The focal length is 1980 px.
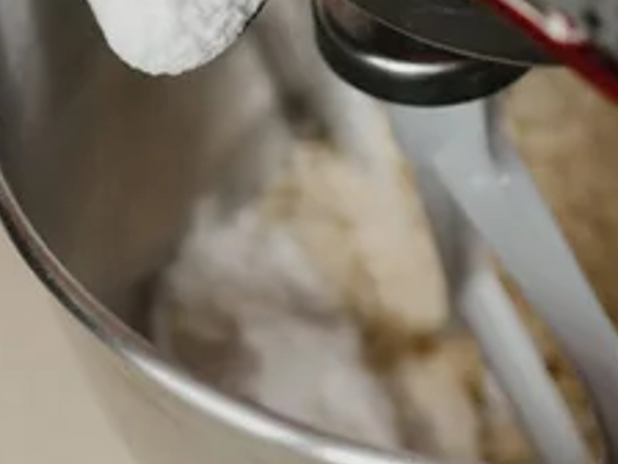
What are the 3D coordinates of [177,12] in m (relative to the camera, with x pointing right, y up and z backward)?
(-0.03, 0.04, -0.40)

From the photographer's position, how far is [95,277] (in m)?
0.55

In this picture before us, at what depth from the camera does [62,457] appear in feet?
1.95

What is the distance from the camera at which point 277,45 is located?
606 millimetres

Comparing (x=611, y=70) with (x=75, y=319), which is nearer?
(x=611, y=70)

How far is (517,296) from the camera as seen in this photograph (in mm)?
573

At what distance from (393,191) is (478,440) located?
87 millimetres

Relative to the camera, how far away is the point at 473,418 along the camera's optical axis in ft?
1.91

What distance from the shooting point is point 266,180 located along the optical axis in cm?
63

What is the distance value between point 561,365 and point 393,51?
17 centimetres

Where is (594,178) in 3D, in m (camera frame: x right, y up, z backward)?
(0.08, 0.02, -0.60)

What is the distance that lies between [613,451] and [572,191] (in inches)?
5.6

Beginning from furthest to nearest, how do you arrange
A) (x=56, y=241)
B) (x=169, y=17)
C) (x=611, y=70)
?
(x=56, y=241) → (x=169, y=17) → (x=611, y=70)

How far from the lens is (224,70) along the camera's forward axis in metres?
0.60

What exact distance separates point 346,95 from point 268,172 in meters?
0.04

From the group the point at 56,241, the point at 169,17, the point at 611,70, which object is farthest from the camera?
the point at 56,241

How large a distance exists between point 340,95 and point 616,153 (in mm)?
86

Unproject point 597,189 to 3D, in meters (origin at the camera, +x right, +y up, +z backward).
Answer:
(0.09, 0.01, -0.60)

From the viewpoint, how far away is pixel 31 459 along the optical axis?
594mm

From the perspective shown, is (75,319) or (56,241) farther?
(56,241)

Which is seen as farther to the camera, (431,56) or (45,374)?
(45,374)

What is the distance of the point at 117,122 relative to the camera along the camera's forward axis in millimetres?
565

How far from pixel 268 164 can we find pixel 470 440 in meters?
0.11
